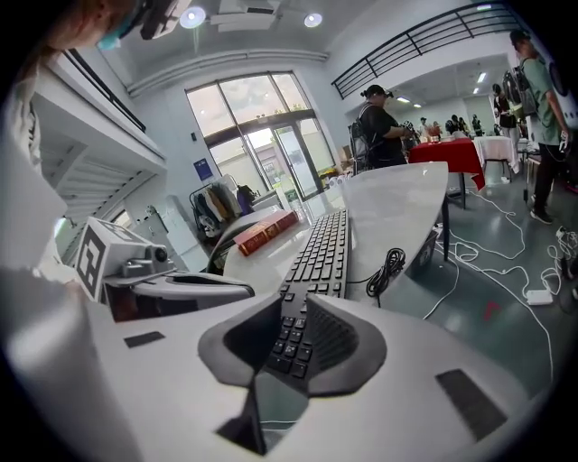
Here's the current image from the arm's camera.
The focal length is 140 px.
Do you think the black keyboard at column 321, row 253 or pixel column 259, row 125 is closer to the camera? black keyboard at column 321, row 253
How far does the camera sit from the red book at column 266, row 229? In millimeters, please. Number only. 529
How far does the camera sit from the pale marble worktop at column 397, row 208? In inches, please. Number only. 13.0
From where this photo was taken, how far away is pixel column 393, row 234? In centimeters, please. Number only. 25.6
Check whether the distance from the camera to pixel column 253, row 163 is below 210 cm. Nope
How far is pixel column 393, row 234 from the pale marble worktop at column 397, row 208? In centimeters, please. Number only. 13.2
